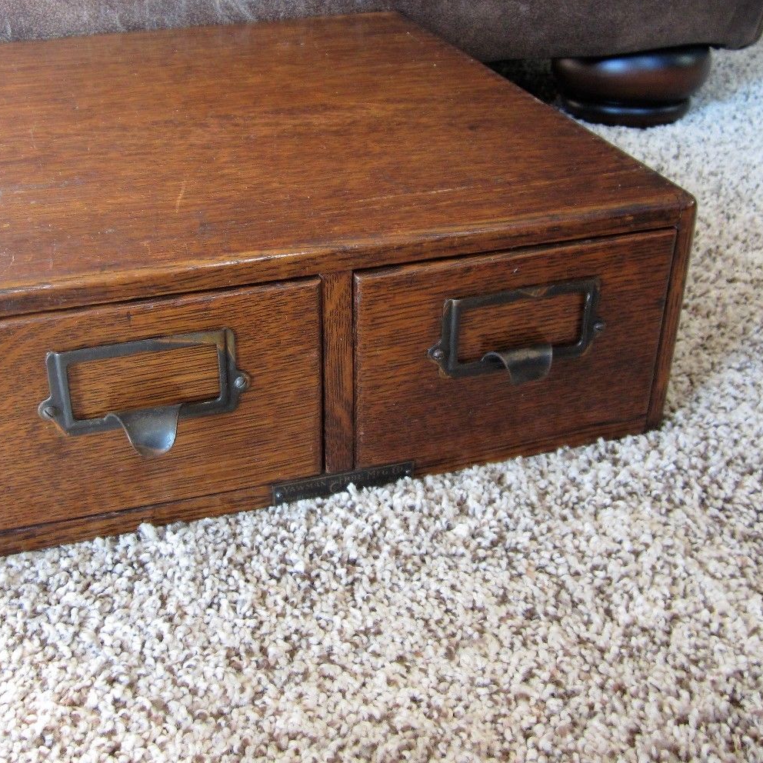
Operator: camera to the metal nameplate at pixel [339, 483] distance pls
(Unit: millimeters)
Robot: 716 millimeters.
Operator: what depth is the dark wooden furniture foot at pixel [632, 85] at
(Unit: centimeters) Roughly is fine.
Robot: 115 centimeters.
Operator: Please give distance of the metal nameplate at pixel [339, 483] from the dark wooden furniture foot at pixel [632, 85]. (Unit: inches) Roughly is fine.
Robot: 22 inches.
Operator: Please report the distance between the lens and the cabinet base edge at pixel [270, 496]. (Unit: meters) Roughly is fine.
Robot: 0.71 meters.
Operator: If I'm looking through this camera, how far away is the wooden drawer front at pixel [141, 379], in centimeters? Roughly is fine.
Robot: 66 centimeters.
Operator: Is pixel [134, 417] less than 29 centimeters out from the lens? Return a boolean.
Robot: False
